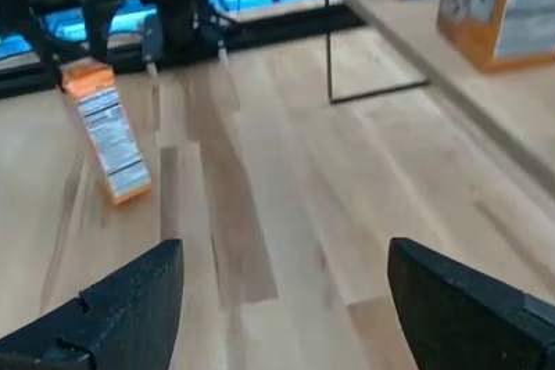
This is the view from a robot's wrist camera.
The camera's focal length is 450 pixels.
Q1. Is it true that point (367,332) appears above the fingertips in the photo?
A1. no

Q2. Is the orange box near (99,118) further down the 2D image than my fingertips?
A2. no

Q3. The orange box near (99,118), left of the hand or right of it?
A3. left

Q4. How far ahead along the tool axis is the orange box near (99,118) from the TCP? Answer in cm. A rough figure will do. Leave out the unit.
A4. 28

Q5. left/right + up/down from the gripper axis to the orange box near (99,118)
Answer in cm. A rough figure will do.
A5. left 14; down 3

